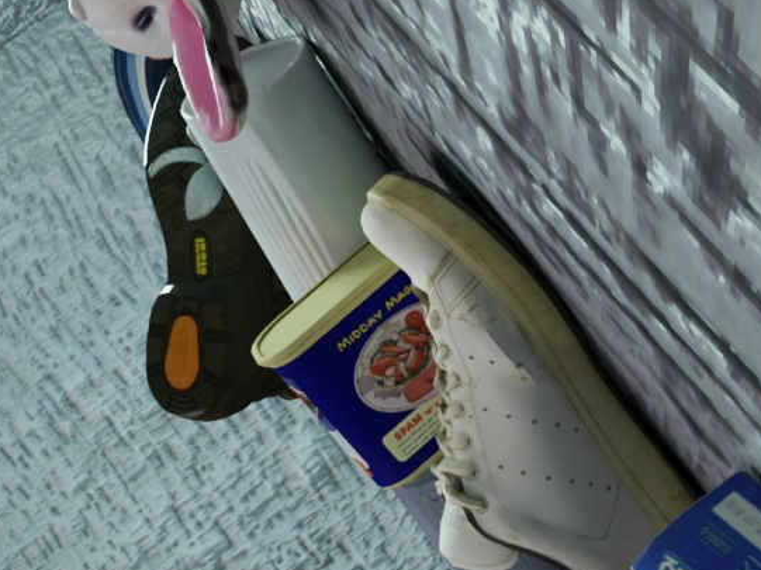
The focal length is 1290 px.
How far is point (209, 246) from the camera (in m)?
0.76
